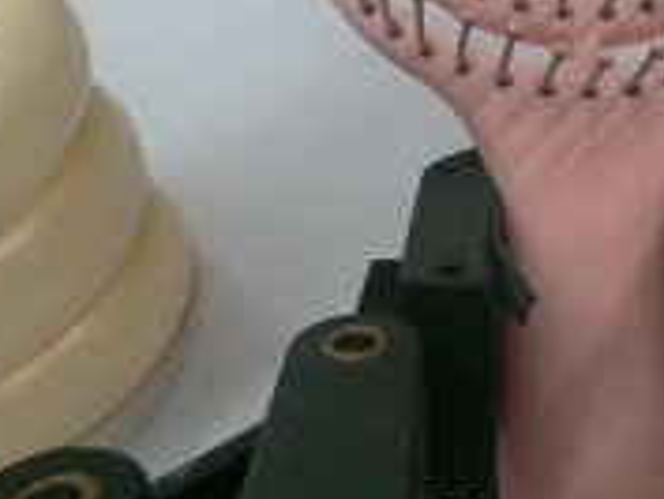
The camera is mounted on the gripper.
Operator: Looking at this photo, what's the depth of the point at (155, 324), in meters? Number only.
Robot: 0.225
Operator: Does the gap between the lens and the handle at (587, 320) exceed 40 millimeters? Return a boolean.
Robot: true
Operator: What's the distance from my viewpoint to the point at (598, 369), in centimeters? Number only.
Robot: 8.7
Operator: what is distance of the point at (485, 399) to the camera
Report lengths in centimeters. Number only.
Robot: 7.8
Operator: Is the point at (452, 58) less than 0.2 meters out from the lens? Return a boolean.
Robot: true
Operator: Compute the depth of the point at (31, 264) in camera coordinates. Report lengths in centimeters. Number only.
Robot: 18.9
